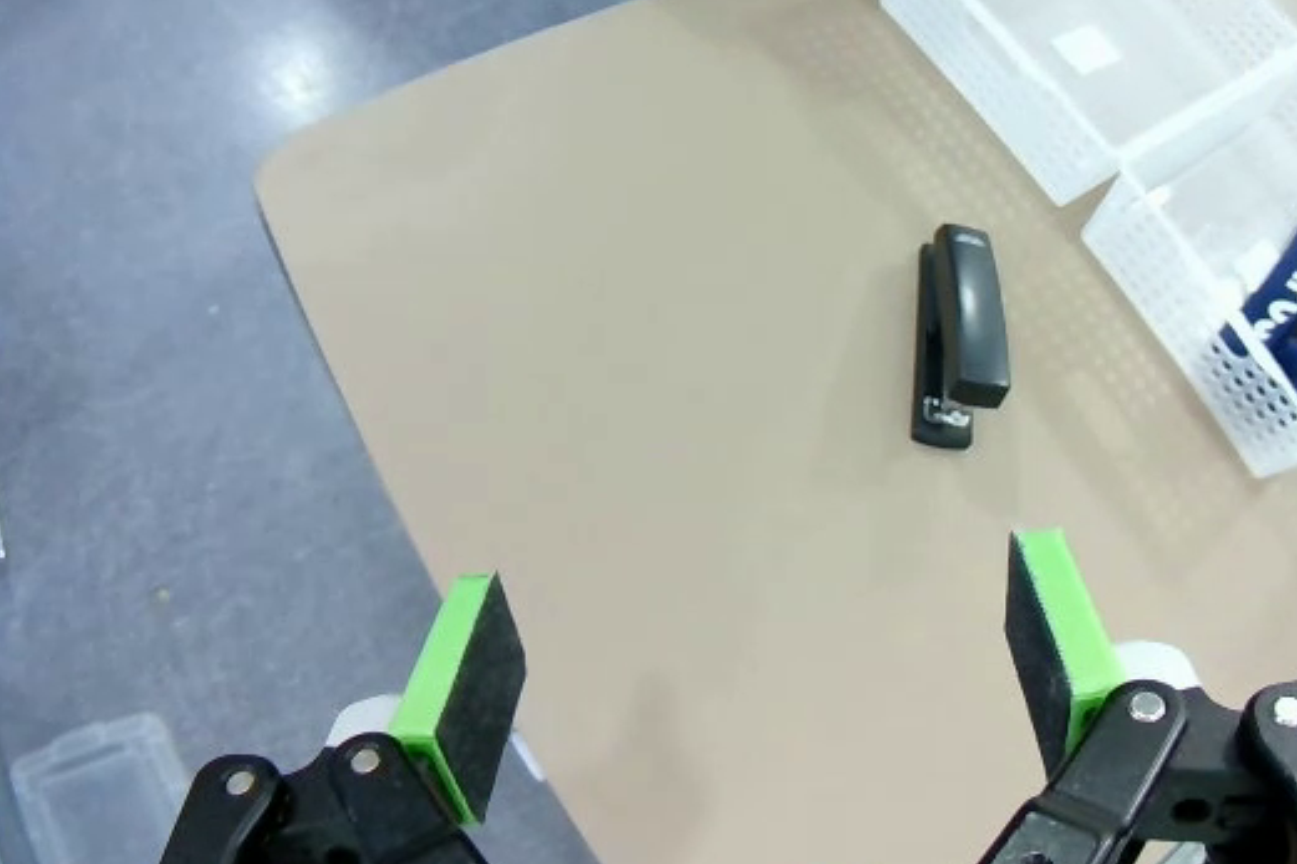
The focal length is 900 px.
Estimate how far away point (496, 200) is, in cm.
48.8
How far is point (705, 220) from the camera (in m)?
0.500
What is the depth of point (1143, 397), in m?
0.489
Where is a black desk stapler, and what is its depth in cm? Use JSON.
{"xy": [962, 347], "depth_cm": 42.1}
